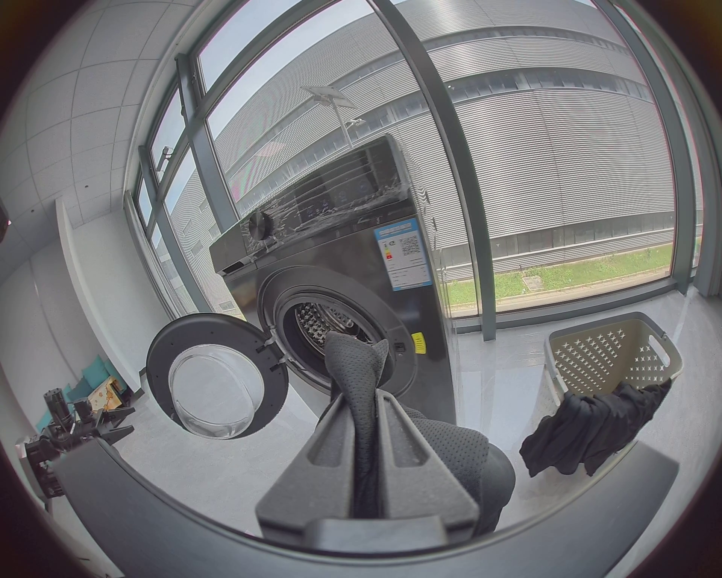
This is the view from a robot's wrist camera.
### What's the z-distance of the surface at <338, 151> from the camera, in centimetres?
83.7

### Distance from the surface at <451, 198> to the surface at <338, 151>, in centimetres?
58.3

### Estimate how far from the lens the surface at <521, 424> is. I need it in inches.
17.8

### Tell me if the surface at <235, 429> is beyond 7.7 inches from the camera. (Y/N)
Y

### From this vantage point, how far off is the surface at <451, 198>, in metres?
0.760

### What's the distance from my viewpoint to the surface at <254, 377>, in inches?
20.0

